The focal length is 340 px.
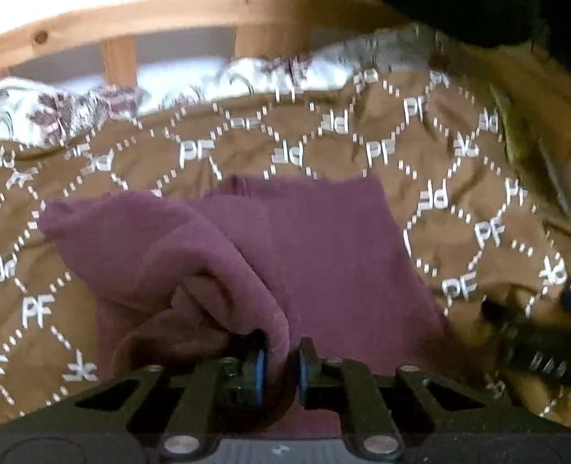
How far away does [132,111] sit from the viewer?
388mm

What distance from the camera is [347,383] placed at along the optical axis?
85 millimetres

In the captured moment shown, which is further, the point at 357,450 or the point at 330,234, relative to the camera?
the point at 330,234

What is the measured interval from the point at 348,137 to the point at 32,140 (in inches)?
15.15

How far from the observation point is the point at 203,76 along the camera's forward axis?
44.0 centimetres

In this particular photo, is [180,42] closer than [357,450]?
No

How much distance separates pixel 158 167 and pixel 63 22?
274 mm

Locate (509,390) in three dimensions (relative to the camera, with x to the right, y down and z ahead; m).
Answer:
(0.194, 0.130, 0.222)

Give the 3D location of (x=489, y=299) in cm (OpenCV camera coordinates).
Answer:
(17.9, 5.5, 25.4)

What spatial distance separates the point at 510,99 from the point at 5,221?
0.675m

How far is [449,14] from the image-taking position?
0.267m

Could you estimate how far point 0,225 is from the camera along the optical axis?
0.858 ft

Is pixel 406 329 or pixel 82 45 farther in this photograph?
pixel 82 45

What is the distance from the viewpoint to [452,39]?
0.402 metres

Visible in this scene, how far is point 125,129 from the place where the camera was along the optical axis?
1.124 ft

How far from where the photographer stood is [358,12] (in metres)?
0.460

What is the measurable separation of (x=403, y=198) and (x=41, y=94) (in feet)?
1.574

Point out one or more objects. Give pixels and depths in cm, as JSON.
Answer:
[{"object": "brown patterned blanket", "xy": [4, 266], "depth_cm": 24.7}, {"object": "wooden bed rail", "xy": [186, 14], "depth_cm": 38.1}, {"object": "flowered pillow", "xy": [26, 111], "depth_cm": 33.2}, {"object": "purple garment", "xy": [324, 257], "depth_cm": 28.7}]
